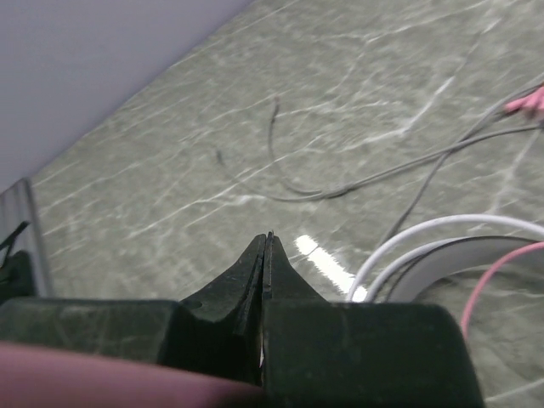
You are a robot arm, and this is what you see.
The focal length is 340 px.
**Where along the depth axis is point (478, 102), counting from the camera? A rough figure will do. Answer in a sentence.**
Relative to the camera, point (478, 102) sits at a depth of 35 centimetres.

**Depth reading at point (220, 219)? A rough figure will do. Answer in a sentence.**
From the lens, point (220, 219) is about 40 centimetres away.

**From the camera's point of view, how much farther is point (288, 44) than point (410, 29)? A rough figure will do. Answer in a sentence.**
Point (288, 44) sits deeper in the scene than point (410, 29), by 9 centimetres.

